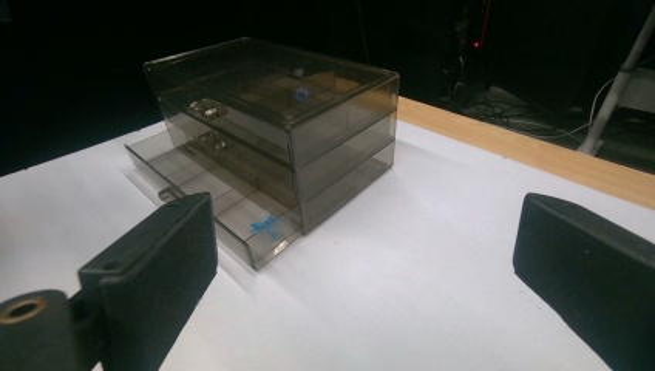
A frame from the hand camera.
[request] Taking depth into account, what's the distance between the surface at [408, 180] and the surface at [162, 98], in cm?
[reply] 28.0 cm
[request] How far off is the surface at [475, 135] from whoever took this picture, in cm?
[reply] 44.7 cm
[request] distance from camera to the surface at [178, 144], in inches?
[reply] 15.8 in
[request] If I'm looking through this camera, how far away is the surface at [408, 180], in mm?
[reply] 348 mm
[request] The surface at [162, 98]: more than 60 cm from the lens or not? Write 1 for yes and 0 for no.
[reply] 0
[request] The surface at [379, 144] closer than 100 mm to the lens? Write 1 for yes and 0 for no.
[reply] 0
